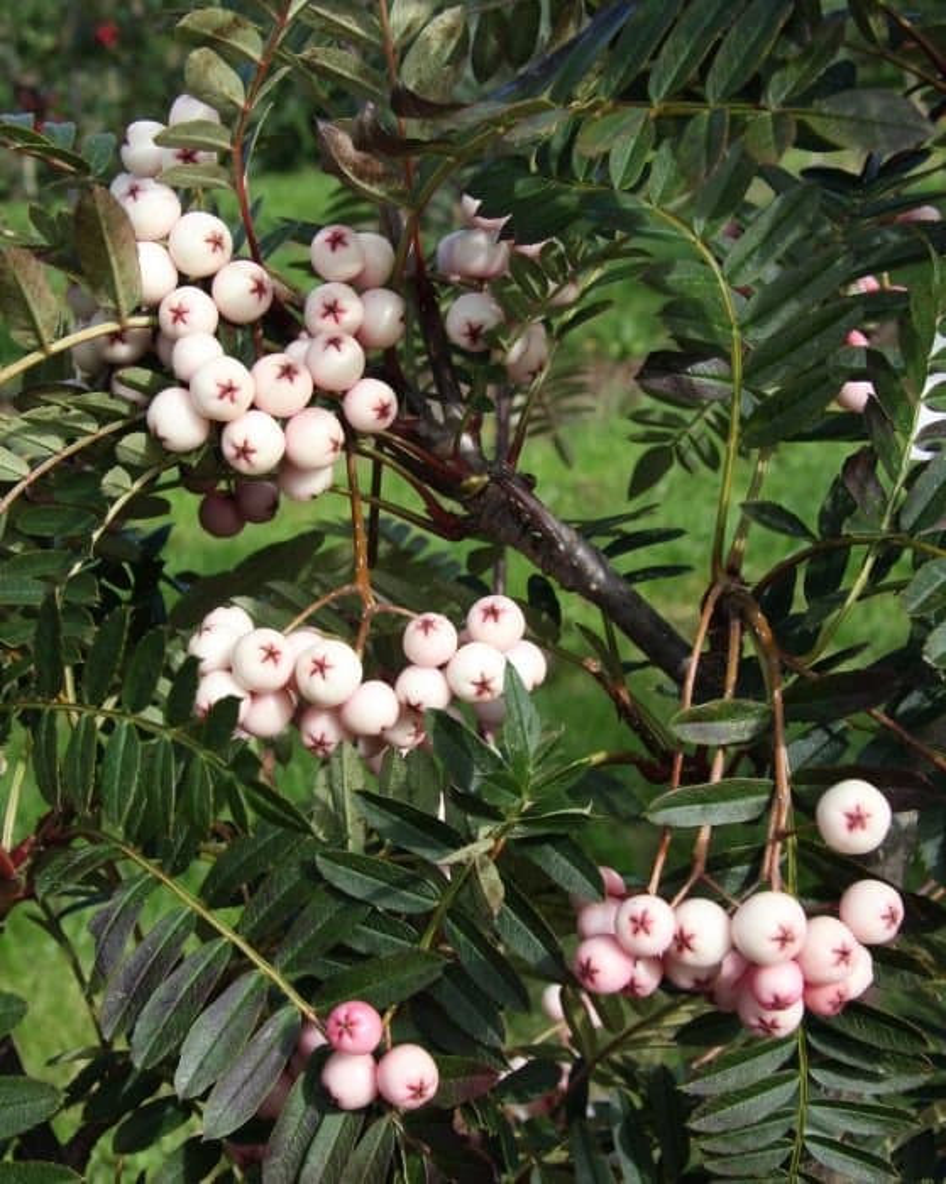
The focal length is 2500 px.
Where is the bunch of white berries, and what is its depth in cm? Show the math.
Location: (341, 684)
Opposite edges: (198, 687), (544, 663)
Apparent size = sqrt((544 - 198)**2 + (687 - 663)**2) = 347 px
Real size ~ 5.0 cm
Distance from the camera = focal length * real size / apparent size = 2500 * 5.0 / 347 = 36.0 cm
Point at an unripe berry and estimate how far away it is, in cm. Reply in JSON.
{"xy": [769, 927], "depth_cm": 32.3}
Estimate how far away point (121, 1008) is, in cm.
35.2
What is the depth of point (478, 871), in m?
0.336
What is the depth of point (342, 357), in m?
0.354
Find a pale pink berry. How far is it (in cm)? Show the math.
Location: (853, 817)
Opposite edges: (845, 780), (862, 855)
Apparent size = sqrt((862 - 845)**2 + (855 - 780)**2) = 77 px
Real size ~ 1.0 cm
Distance from the camera = focal length * real size / apparent size = 2500 * 1.0 / 77 = 32.5 cm
